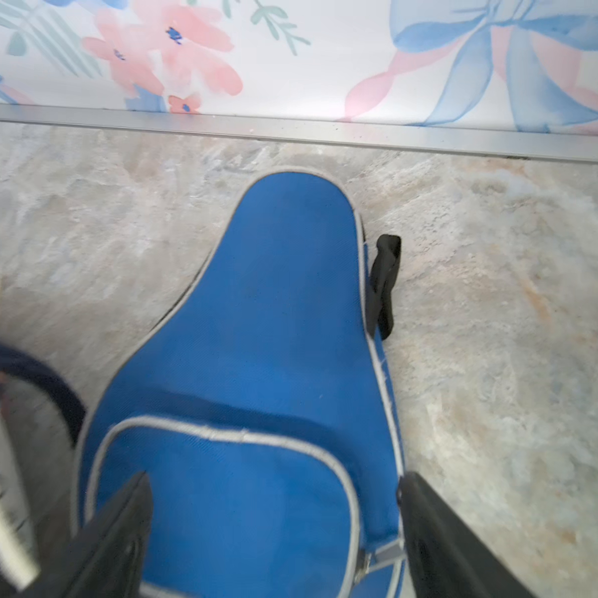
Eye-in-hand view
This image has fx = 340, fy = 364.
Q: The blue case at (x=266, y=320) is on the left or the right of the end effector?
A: Going by the photo, left.
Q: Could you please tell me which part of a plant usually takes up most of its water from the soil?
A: The roots
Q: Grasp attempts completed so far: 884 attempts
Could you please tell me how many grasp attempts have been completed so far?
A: So far, 884 grasp attempts have been completed.
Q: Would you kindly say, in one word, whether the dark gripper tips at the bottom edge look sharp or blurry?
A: Blurry
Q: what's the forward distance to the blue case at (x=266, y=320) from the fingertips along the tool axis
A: Approximately 9.9 centimetres.
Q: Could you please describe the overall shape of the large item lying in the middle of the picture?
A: Tapered, with a rounded narrow top
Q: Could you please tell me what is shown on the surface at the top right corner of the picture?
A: It is a printed pattern of blue and pink ribbon bows.
